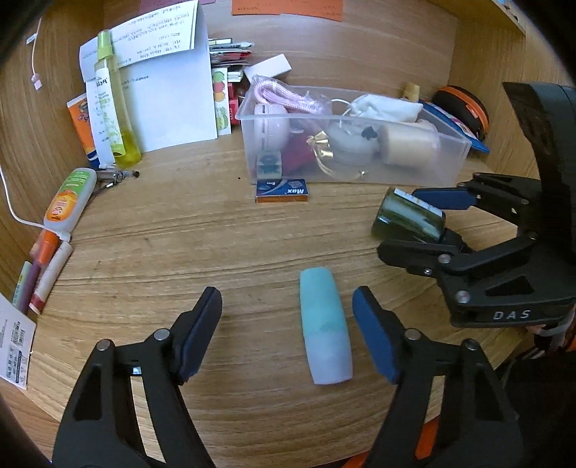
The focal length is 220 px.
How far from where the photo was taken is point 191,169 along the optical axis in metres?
0.24

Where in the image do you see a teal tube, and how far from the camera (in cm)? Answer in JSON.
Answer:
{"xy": [326, 324], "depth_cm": 11.0}

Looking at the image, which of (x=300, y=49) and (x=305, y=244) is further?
(x=300, y=49)

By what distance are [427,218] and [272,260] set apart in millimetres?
117

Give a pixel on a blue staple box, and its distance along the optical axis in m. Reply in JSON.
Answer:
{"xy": [282, 190], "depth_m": 0.202}

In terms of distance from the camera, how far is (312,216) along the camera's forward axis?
7.48 inches

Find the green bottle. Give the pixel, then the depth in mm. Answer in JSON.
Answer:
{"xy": [410, 220], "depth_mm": 140}

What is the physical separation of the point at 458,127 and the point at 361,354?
0.44 metres

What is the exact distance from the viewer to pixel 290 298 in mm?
137

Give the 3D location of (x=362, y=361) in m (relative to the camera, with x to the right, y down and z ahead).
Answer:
(0.043, 0.075, 0.107)

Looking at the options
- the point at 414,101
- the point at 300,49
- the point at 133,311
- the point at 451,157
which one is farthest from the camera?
the point at 414,101

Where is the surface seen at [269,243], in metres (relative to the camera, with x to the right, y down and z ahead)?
(-0.014, 0.008, 0.168)

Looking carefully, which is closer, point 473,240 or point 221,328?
point 221,328

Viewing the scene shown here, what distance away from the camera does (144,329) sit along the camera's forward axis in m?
0.11

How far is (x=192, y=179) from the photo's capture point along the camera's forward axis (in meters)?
0.23

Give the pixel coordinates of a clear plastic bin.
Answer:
(360, 169)

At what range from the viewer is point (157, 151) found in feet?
0.93

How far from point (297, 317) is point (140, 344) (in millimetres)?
90

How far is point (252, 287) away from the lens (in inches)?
5.55

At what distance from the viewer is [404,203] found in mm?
144

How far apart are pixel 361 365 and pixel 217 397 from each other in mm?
83

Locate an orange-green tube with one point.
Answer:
(68, 202)

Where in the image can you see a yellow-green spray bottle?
(112, 108)
